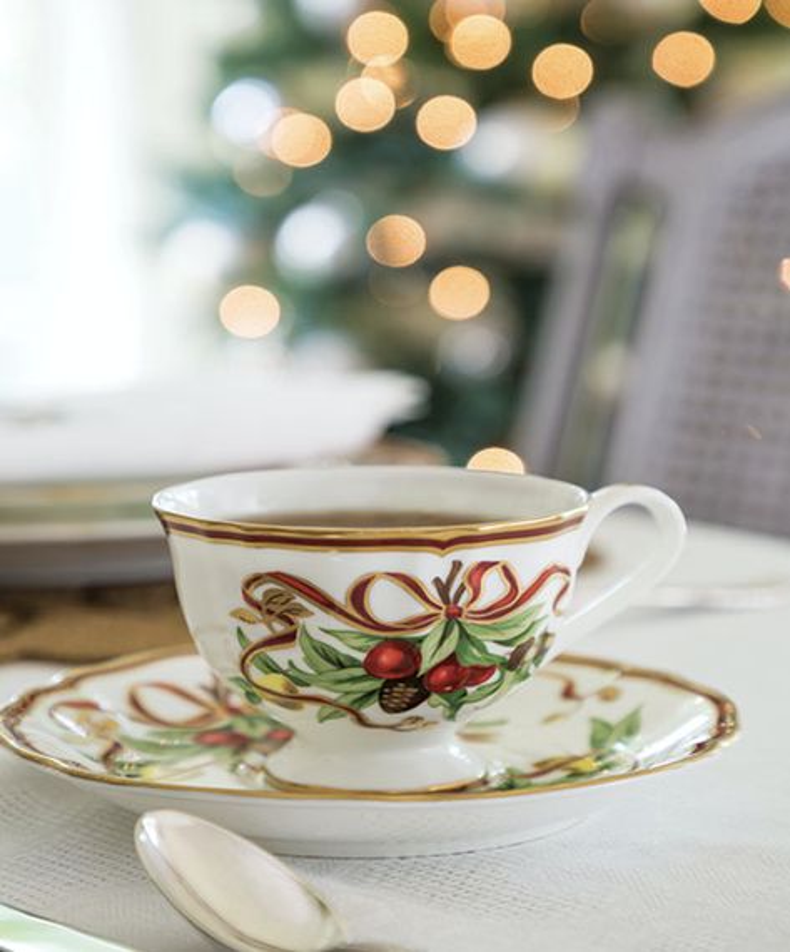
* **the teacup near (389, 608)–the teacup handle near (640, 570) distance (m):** 0.079
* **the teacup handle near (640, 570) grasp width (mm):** 22
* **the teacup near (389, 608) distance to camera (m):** 0.511
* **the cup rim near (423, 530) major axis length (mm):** 98
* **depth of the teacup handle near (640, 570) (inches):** 22.1
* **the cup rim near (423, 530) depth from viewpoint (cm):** 51.0
